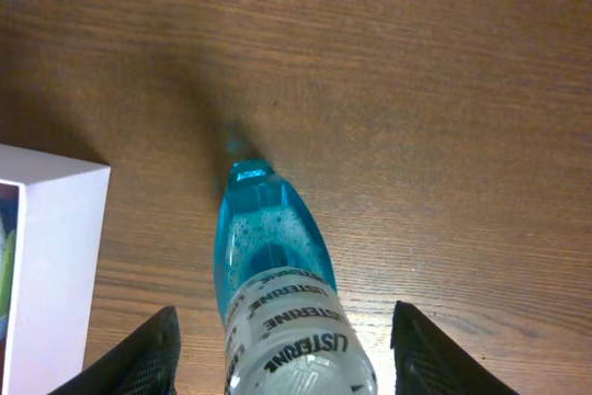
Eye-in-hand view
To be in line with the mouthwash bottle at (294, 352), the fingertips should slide 0.4 cm to the right.
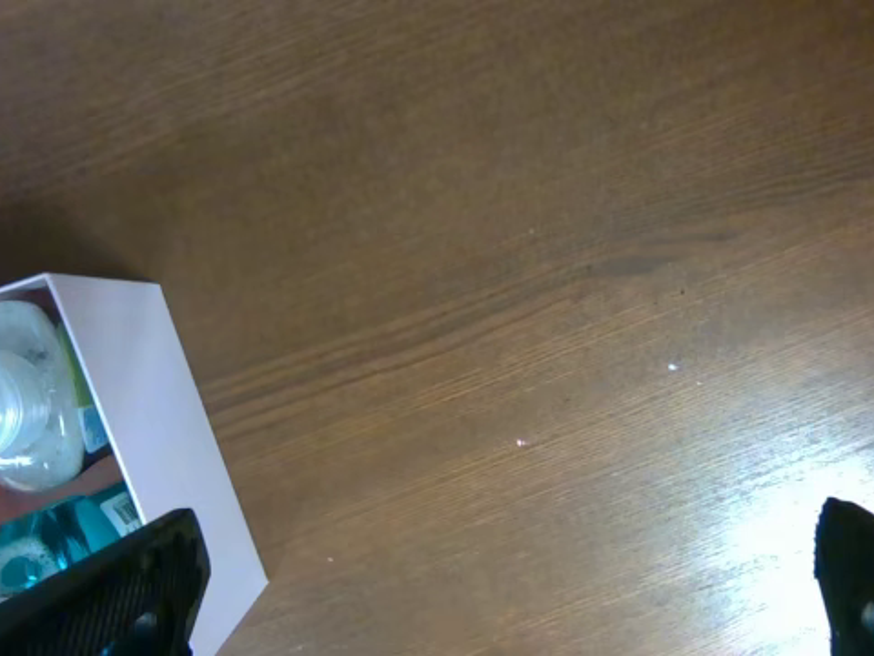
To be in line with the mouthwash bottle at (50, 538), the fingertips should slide 17.6 cm to the left.
